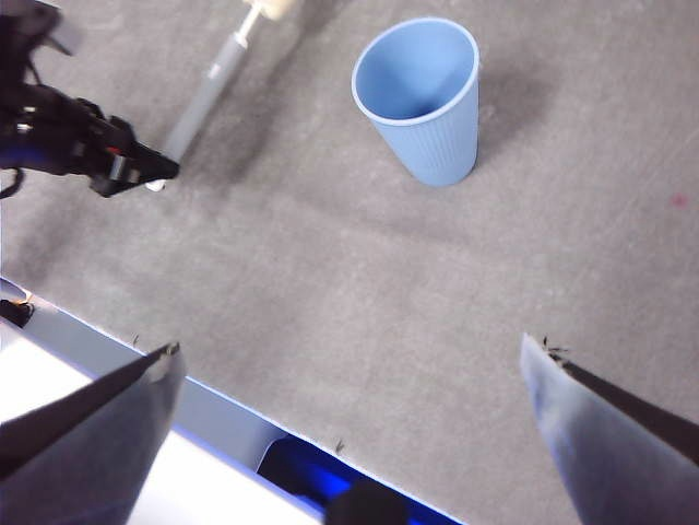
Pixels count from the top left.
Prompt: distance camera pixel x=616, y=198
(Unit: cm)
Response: About 34.7 cm.

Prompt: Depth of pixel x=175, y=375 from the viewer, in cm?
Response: Somewhere near 12.1 cm.

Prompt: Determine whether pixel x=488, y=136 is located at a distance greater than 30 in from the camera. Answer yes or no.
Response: No

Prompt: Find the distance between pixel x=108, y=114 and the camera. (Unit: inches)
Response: The camera is 21.9 in from pixel x=108, y=114.

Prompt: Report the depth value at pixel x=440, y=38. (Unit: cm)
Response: Its depth is about 32.9 cm.

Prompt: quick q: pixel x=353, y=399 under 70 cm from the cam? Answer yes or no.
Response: Yes

